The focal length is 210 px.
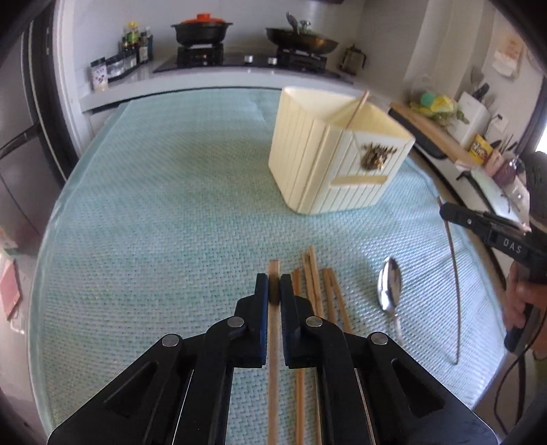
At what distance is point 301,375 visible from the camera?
0.497 ft

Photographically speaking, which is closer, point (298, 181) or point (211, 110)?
point (298, 181)

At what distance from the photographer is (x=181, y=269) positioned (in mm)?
197

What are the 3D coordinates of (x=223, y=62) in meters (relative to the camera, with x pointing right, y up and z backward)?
(-0.171, 0.575, -0.565)

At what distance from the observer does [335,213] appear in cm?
28.2

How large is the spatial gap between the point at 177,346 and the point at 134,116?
1.757 ft

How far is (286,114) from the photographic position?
22.2 centimetres

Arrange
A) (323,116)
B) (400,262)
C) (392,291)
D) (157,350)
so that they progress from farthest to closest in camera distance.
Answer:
(323,116) → (400,262) → (392,291) → (157,350)

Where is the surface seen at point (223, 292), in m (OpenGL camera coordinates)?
(-0.047, -0.063, -0.192)

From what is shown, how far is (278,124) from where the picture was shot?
0.820 ft

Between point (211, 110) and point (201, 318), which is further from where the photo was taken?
point (211, 110)

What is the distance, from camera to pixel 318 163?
20.2cm

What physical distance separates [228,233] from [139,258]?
105mm

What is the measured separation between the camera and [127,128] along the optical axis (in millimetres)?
344

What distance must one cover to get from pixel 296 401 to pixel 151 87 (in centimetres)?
73.1

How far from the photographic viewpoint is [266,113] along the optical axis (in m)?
0.441

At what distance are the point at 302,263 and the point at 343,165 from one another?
113 mm

